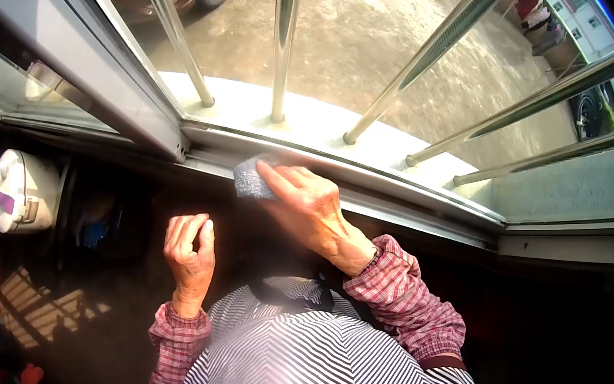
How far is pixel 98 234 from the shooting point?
2.597ft

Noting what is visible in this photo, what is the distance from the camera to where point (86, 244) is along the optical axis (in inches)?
30.16

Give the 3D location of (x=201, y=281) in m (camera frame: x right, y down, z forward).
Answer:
(-0.144, 0.123, 0.296)

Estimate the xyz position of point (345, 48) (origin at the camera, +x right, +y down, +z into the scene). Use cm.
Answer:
(31.9, -111.0, 163.4)

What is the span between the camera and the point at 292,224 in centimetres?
29.8

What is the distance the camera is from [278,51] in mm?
1513

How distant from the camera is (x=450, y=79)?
1.752 metres

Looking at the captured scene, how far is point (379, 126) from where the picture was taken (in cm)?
49.2

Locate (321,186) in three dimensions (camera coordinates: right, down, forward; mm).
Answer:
(18, -6, 290)

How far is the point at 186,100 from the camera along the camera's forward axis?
1.392 ft

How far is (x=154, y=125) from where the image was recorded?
0.762ft

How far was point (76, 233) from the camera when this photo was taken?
638mm
